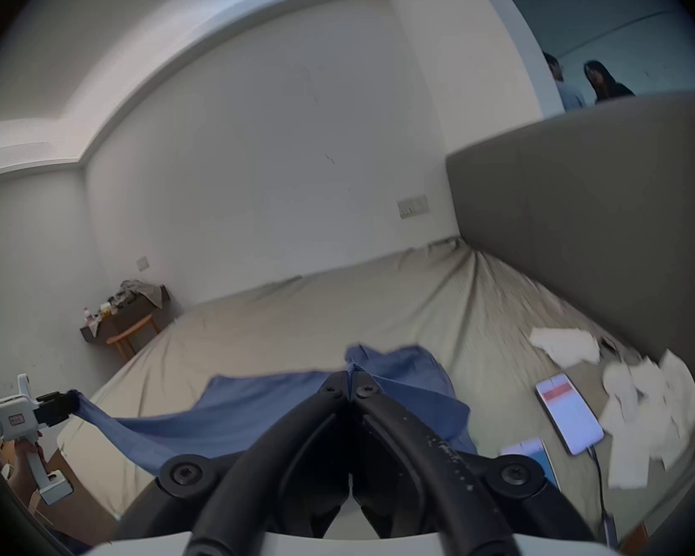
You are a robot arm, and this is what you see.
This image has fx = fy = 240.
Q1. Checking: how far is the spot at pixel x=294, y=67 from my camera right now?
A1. I'd say 106.4 cm.

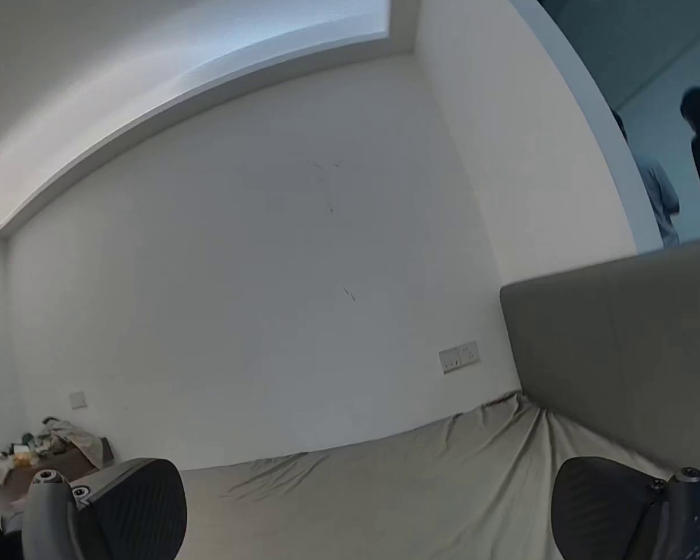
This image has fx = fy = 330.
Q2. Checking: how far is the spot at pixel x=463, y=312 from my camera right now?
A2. I'd say 136.1 cm.

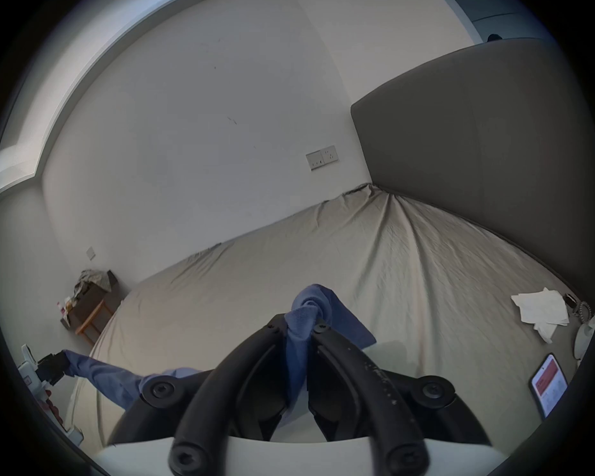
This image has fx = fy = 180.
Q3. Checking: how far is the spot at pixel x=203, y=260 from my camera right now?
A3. I'd say 95.1 cm.

